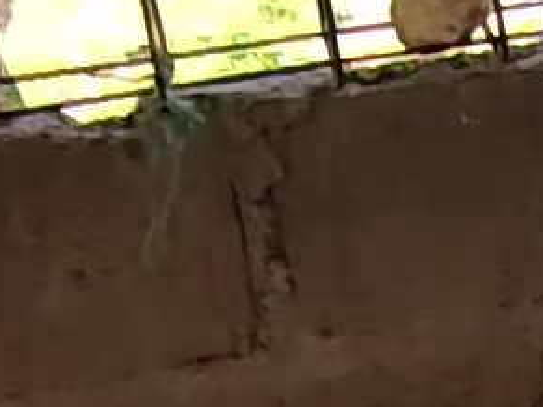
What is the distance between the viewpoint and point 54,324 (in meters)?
0.767

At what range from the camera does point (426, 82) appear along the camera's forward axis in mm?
729

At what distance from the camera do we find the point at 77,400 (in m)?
0.787

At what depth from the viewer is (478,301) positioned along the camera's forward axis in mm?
772

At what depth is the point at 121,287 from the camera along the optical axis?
2.491ft

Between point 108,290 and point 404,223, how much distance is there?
0.181 metres

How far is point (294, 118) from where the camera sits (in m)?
0.734

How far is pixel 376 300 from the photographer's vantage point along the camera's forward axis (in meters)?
0.767

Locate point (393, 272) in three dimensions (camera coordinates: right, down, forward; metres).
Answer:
(0.075, 0.042, 0.759)

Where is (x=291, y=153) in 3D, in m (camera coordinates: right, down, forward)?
(0.012, -0.029, 0.738)

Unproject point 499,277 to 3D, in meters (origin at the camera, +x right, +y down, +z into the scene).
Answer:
(0.144, 0.047, 0.768)

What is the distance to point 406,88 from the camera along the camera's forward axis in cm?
72.9

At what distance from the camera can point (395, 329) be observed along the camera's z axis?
777mm
